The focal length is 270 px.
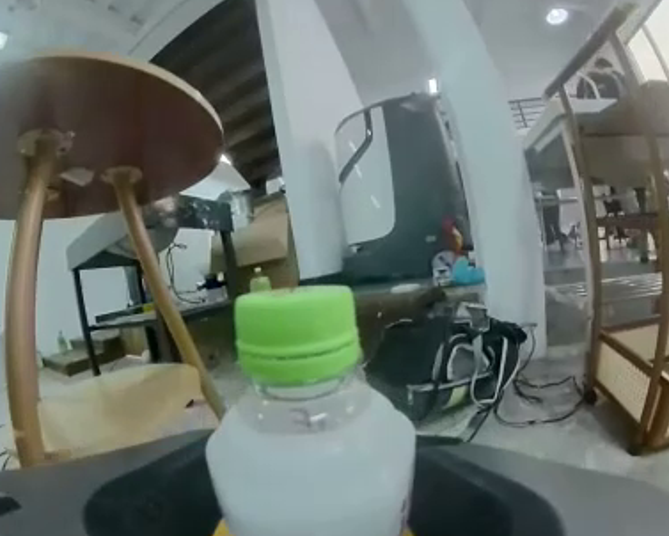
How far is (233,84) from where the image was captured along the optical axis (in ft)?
7.29

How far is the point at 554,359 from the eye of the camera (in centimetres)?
77.3

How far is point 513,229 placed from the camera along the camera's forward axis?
2.797 feet

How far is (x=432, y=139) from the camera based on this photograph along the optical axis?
51.32 inches

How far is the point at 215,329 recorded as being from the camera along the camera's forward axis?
1348 mm

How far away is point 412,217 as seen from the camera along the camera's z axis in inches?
53.56

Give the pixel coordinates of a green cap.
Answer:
(299, 338)

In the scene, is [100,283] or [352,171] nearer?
[352,171]

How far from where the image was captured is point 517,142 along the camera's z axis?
828 mm

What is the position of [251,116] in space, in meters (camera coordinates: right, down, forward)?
(-0.823, -1.568, 2.539)

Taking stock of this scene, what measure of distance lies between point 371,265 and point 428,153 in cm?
65.2

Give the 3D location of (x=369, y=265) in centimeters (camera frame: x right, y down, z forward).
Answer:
(19.4, -1.6, 147.6)

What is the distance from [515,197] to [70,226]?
3.63m

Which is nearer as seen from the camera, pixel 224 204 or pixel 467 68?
pixel 467 68

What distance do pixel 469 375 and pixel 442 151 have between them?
1.13 meters

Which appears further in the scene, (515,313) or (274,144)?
(274,144)

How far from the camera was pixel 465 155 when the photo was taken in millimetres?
902

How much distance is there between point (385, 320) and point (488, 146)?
0.74 meters
